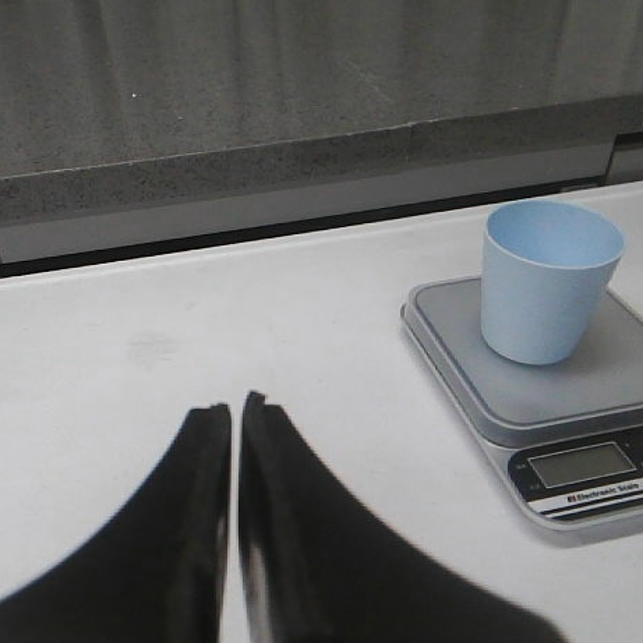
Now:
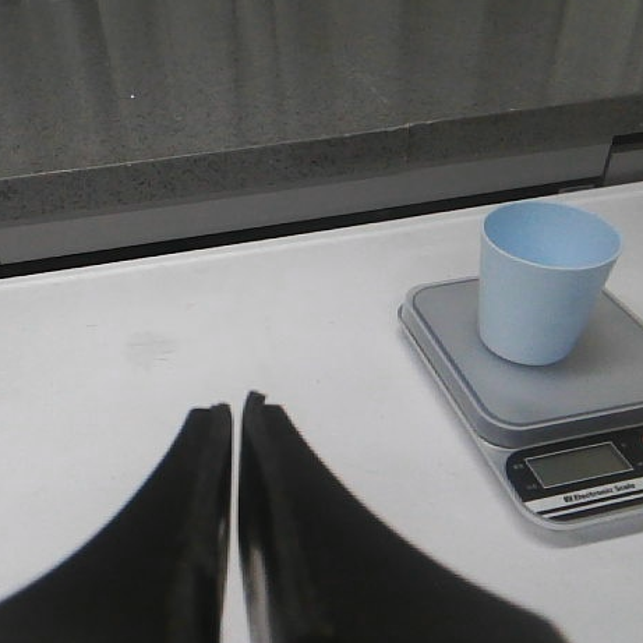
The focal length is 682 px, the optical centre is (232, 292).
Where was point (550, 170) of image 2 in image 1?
[552, 169]
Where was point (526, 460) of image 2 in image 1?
[529, 460]
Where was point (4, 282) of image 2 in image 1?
[5, 281]
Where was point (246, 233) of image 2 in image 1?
[247, 232]
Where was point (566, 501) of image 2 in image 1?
[570, 501]
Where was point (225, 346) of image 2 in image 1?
[226, 345]
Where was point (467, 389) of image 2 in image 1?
[470, 389]
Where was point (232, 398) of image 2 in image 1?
[231, 398]
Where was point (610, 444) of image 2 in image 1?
[613, 444]
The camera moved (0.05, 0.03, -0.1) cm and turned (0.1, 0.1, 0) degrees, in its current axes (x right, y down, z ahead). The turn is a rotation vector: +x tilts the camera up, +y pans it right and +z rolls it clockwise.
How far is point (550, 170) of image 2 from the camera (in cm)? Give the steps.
In image 1: (552, 169)
Lens distortion: small
With the camera's turn undone = (552, 169) rotated by (-0.1, -0.1, 0) degrees = (550, 170)
Shift in x = 550 - 550 = 0 px, too small to triangulate
Estimated depth ≈ 67.1 cm
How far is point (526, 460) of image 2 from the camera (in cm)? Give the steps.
In image 1: (529, 460)
Lens distortion: small
With the camera's turn undone = (529, 460) rotated by (-0.1, -0.1, 0) degrees = (528, 461)
Shift in x = 528 - 526 = 2 px, too small to triangulate
Estimated depth ≈ 39.1 cm
